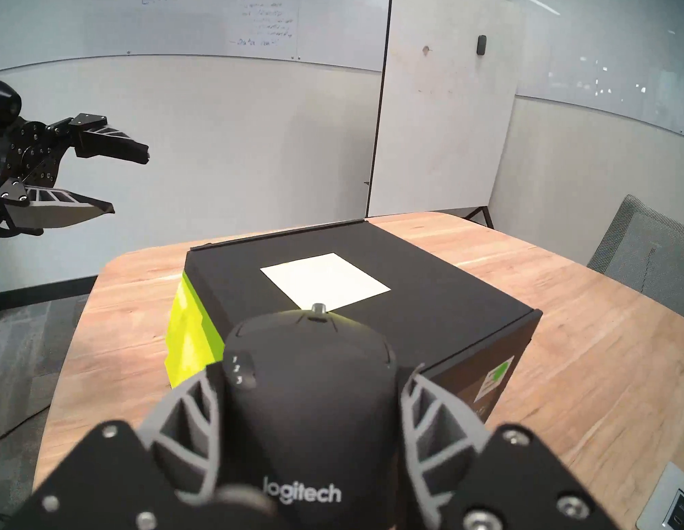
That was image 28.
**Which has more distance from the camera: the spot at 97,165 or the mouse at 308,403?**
spot at 97,165

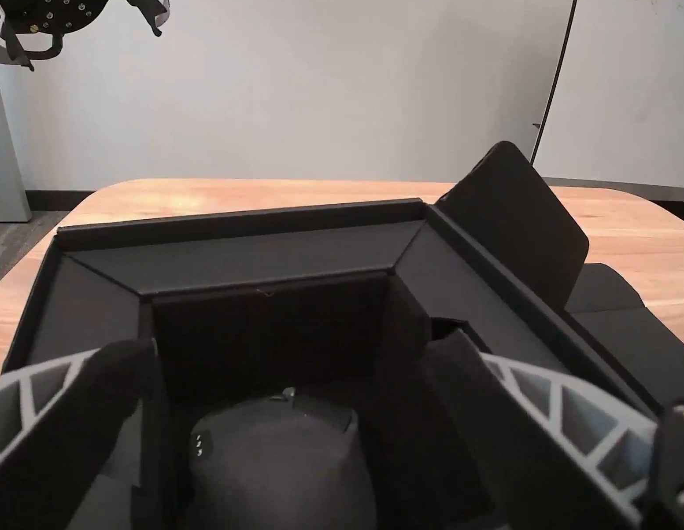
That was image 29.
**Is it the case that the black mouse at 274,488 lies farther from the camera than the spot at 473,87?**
No

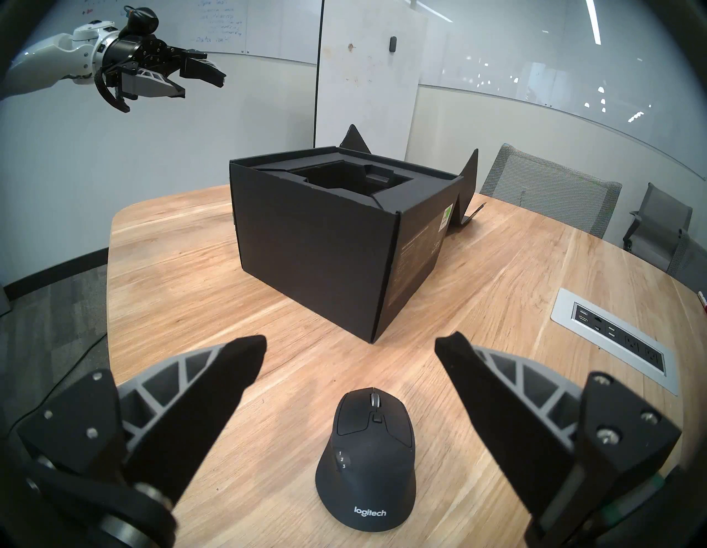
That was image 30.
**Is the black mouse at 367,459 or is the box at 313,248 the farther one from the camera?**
box

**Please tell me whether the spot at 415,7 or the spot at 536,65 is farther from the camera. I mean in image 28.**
spot at 536,65

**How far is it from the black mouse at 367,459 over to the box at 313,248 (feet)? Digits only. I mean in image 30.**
0.6

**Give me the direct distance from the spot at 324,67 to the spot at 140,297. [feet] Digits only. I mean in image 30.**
6.6

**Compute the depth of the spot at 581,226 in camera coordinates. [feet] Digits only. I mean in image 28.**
7.4

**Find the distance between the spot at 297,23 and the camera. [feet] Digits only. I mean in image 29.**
5.2

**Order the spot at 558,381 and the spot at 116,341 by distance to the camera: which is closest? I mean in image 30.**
spot at 558,381

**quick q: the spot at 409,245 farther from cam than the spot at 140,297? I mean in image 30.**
No

